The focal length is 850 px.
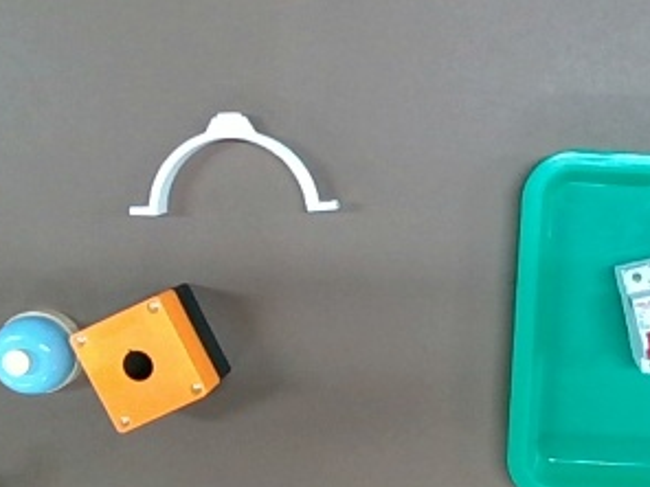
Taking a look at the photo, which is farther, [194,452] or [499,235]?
[194,452]

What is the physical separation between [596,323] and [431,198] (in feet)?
0.510

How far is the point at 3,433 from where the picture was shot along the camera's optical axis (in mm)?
711

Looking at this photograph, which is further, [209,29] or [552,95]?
[209,29]

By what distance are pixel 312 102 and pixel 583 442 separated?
0.328m

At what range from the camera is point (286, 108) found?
63.9cm

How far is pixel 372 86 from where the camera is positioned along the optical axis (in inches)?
24.64

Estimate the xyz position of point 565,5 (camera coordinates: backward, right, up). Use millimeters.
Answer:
(-594, 171, 170)

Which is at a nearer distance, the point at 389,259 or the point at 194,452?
the point at 389,259

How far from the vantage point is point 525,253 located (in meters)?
0.594

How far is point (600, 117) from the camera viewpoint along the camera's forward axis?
1.963 ft

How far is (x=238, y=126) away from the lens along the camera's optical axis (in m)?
0.631

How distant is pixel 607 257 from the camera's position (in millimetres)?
609

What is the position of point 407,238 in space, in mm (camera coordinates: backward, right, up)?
(-634, 62, 4)

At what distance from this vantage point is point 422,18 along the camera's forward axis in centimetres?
61.3

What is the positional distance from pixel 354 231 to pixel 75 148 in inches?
8.51

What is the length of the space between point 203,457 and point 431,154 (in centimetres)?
29.7

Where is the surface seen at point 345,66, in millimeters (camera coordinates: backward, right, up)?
(-627, 17, 128)

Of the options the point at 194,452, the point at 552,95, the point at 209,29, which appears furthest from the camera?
the point at 194,452

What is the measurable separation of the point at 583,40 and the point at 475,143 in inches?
4.19

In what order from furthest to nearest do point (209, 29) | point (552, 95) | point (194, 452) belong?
point (194, 452)
point (209, 29)
point (552, 95)

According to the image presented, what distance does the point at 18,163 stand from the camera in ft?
2.233

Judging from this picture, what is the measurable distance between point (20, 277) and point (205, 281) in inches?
5.62
